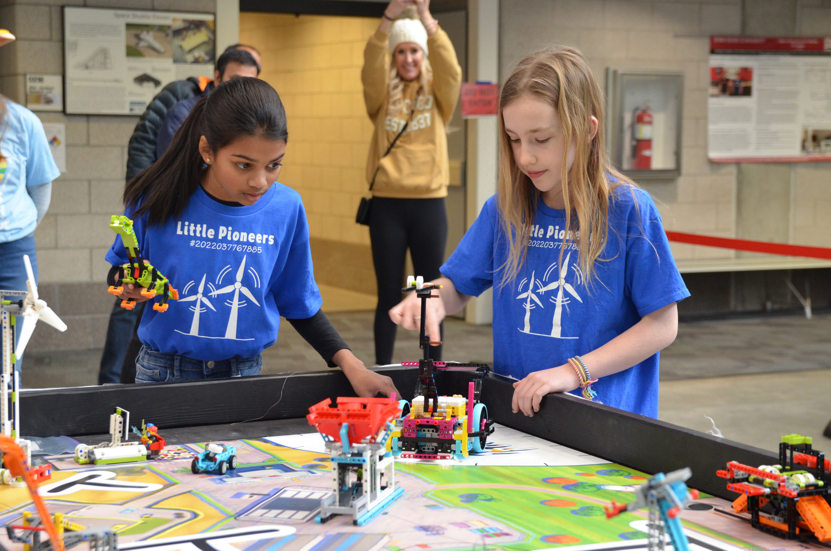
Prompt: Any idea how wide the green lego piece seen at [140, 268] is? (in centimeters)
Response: 10 centimeters

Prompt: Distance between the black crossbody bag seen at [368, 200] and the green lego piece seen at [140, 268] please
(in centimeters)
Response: 214 centimeters

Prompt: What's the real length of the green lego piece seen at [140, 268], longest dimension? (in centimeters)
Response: 21 centimeters

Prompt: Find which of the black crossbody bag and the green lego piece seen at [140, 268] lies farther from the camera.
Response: The black crossbody bag

